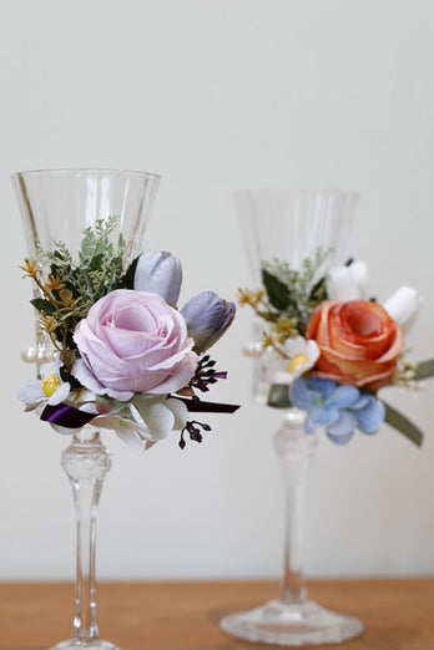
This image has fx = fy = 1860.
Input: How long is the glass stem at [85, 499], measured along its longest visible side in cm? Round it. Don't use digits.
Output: Eleven centimetres.
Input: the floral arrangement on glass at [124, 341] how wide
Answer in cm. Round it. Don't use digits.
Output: Eleven centimetres.
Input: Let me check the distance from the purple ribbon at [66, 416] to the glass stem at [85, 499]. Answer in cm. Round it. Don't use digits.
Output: Eight centimetres.
